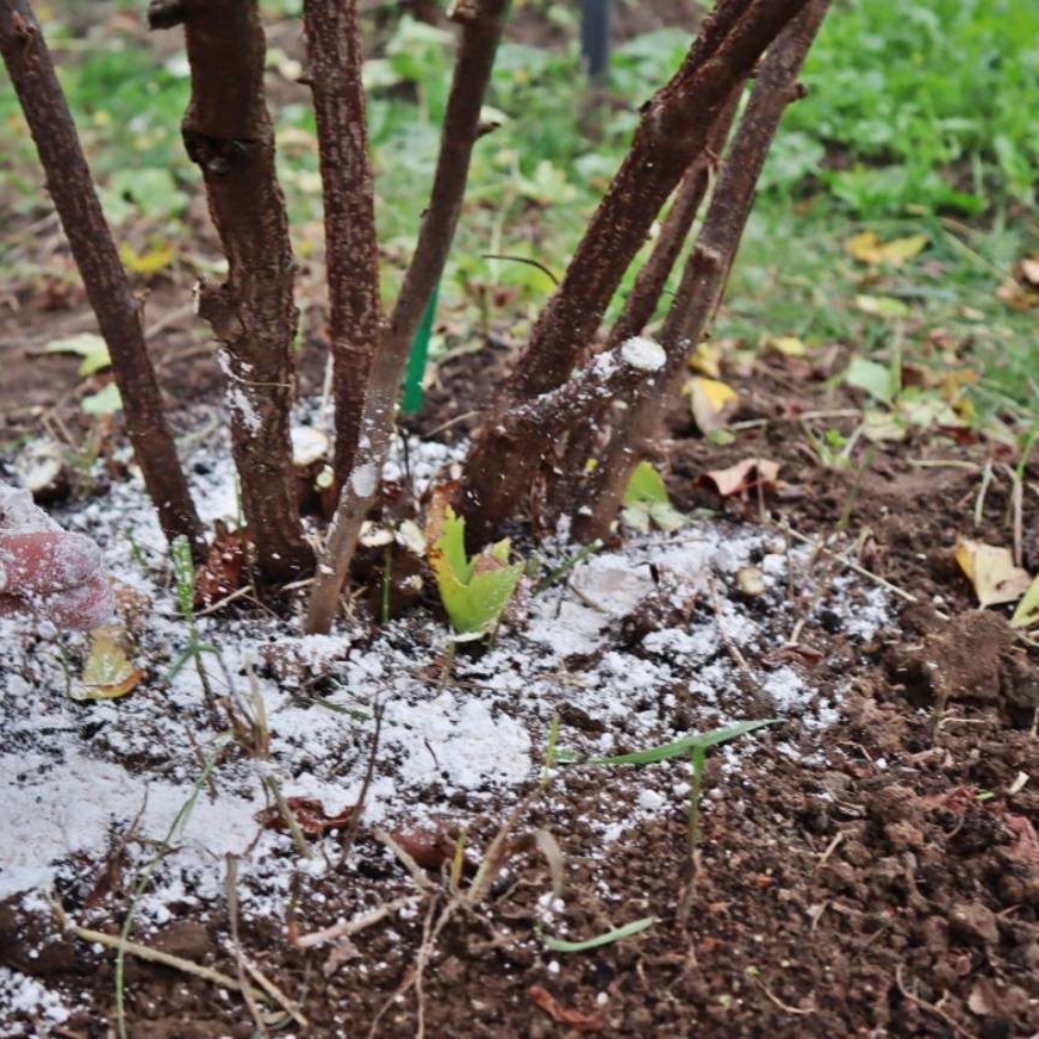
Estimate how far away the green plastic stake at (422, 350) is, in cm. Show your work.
Endpoints: (436, 286), (415, 416)
Physical span ≈ 5.5 cm
Span in pixels = √((436 − 415)² + (416 − 286)²) = 132 px
Focal length ≈ 1490 px
Depth = focal length × physical span ÷ span in pixels = 1490 × 5.5 ÷ 132 = 62.1 cm
